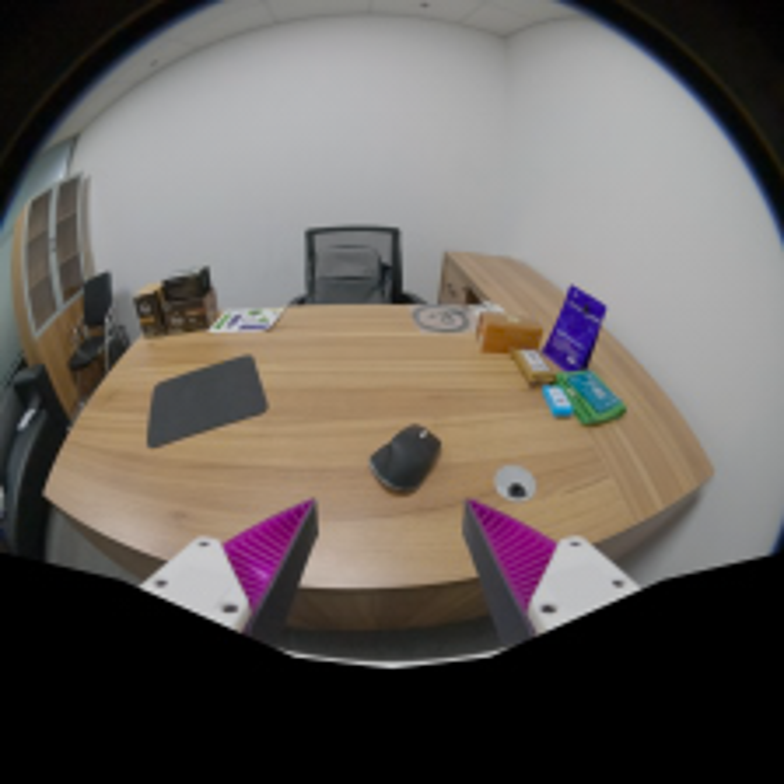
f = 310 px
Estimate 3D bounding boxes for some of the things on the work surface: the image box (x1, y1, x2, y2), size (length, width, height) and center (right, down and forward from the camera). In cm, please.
1. black computer mouse: [371, 424, 441, 494], [10.1, 7.2, 4.7], [2.4, 9.7, 42.3] cm

